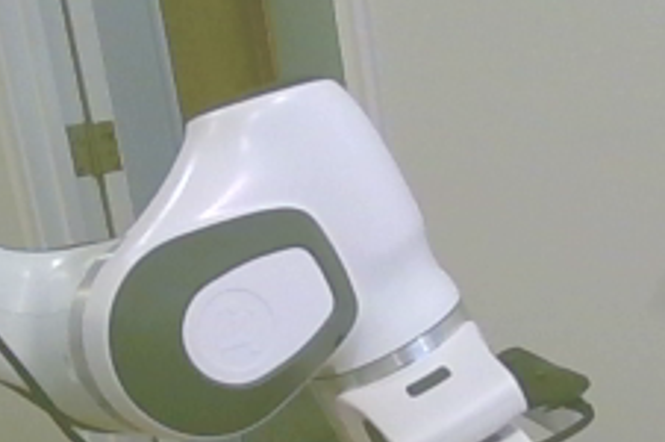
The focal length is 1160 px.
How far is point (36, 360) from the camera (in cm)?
54.7
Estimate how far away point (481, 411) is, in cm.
50.9
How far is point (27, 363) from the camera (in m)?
0.549
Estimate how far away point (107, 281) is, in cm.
47.8
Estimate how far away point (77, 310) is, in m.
0.498
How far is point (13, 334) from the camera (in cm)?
54.6
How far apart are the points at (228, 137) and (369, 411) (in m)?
0.137
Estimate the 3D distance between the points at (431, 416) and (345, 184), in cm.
11.0
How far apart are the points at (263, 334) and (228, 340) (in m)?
0.015
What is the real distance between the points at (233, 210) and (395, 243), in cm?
7.7
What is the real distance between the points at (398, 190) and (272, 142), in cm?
6.5
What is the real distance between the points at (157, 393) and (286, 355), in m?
0.055
